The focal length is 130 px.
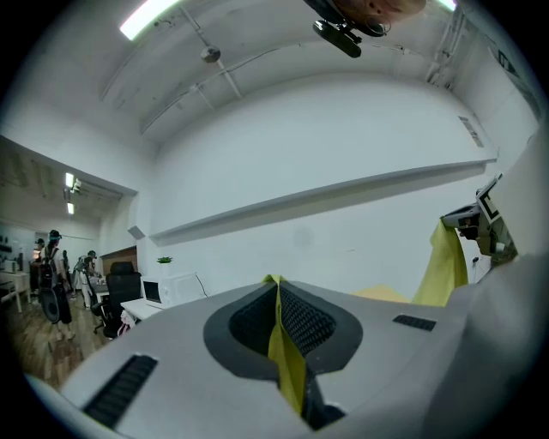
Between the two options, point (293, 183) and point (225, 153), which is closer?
point (293, 183)

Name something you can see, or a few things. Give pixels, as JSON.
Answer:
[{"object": "thin yellow strip", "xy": [283, 342]}]

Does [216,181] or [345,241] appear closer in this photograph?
[345,241]

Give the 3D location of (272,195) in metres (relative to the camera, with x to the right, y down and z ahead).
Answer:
(-0.022, -0.172, 0.956)

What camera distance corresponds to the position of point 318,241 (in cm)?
97.1

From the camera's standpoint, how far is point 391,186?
2.889ft

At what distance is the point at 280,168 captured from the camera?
982 millimetres

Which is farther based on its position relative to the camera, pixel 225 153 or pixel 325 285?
pixel 225 153

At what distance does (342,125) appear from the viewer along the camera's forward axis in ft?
3.017

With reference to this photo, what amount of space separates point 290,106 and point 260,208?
1127mm

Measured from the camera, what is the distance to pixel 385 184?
89.8 centimetres

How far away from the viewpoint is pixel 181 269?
127.3 centimetres

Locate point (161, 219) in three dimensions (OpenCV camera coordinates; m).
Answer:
(-1.380, 0.003, 1.277)

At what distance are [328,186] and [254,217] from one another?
2.180 feet

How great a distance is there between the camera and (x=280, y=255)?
102.4 centimetres

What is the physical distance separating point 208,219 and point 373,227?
1.433m

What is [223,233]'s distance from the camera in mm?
1199

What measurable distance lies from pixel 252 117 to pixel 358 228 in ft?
4.957
